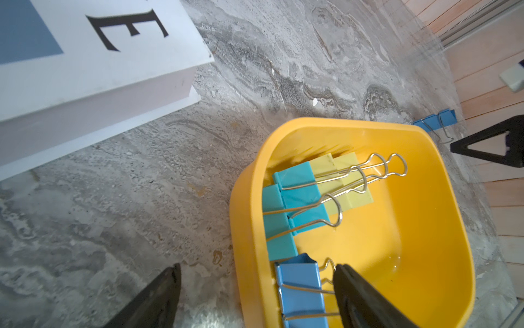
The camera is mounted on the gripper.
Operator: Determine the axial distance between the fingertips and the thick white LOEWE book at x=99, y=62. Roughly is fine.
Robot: Roughly 3 cm ahead of the tips.
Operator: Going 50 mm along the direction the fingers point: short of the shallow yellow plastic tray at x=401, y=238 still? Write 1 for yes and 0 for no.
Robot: 1
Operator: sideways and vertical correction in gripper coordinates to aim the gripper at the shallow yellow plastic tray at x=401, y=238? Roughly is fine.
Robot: In the gripper frame, pointing the fingers straight at the shallow yellow plastic tray at x=401, y=238 calls for a shift of 18 cm right and 9 cm down.
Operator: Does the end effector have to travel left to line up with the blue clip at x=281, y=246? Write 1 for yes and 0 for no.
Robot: 0
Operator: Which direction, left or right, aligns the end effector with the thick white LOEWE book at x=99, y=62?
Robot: For the thick white LOEWE book at x=99, y=62, it's left.
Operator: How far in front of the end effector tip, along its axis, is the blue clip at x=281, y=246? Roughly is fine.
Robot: Roughly 3 cm.
